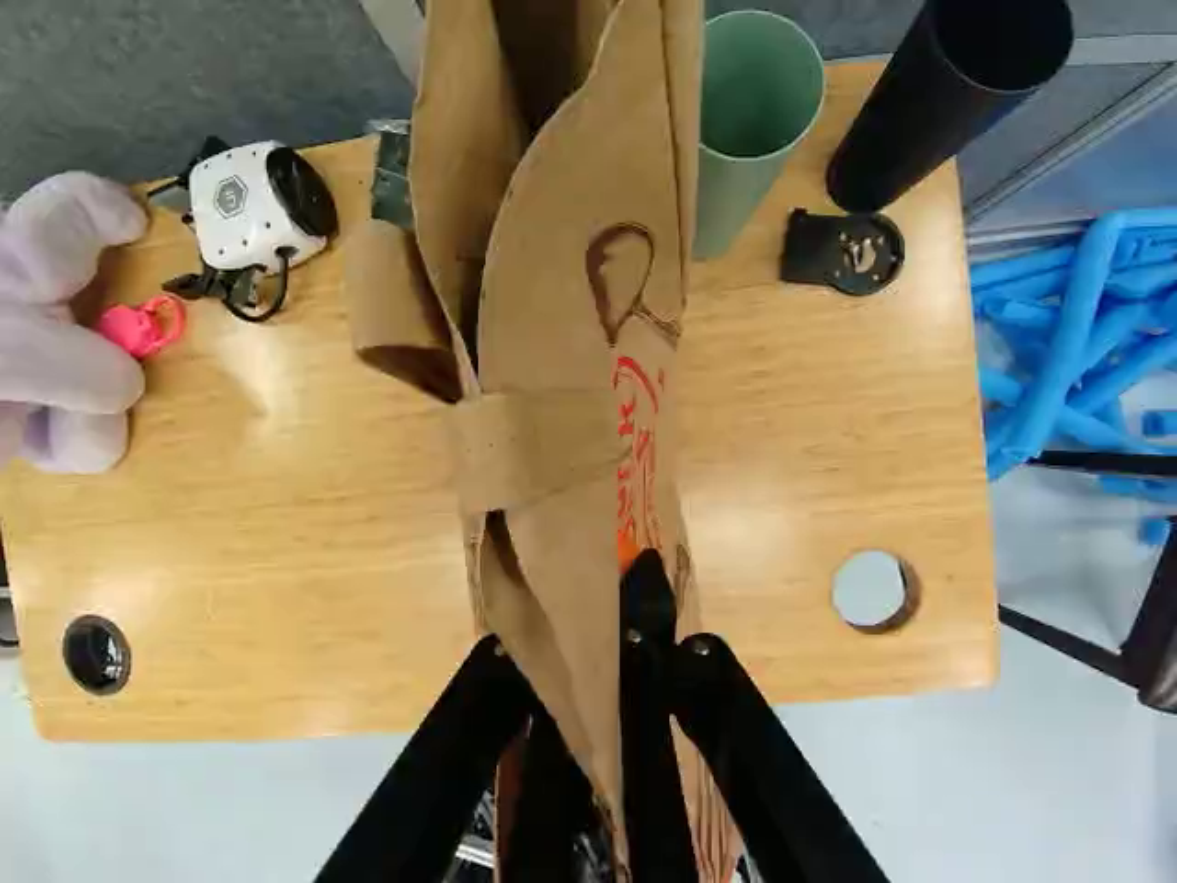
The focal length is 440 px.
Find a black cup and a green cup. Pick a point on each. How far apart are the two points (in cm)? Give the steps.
Black cup: at (970, 59), depth ≈ 29.2 cm
Green cup: at (762, 63), depth ≈ 27.3 cm
Difference in the image plane ≈ 15.6 cm
Depth difference = 29.2 - 27.3 = 1.9 cm
Total distance = √(difference in the image plane² + depth difference²) = √(15.6² + 1.9²) = 15.7 cm
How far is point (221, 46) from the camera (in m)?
0.348
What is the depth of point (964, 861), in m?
1.087
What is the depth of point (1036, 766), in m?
1.071
